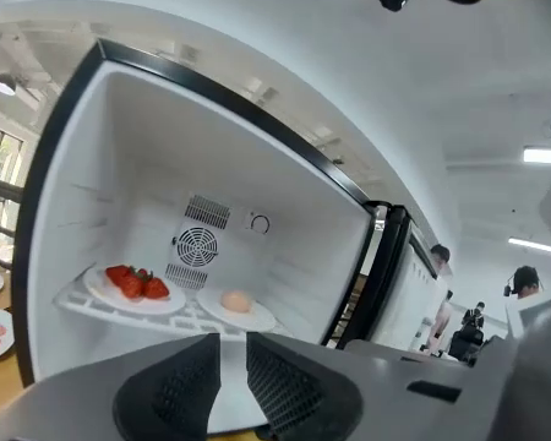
Operator: The pale round food at (236, 304) and the spot at (236, 206): which of them is farther from the lens?
Robot: The spot at (236, 206)
Operator: What's the range from the camera to the spot at (304, 391)? A rough figure will do.
Robot: 6 centimetres
Operator: Give me the direct distance from the pale round food at (236, 304) to the spot at (271, 388). A rough figure will do.
Robot: 23 centimetres
Operator: Range to the spot at (271, 388)? A rough figure will do.
Robot: 7 centimetres
Operator: In terms of distance from the camera, by what margin does the spot at (293, 224) exceed the spot at (366, 224)? A rough figure will do.
Robot: 11 centimetres
Operator: Say the depth of the spot at (183, 321). A rough figure will do.
Robot: 19 centimetres
Operator: distance camera the spot at (273, 79)
A rough figure will do.
Robot: 105 centimetres
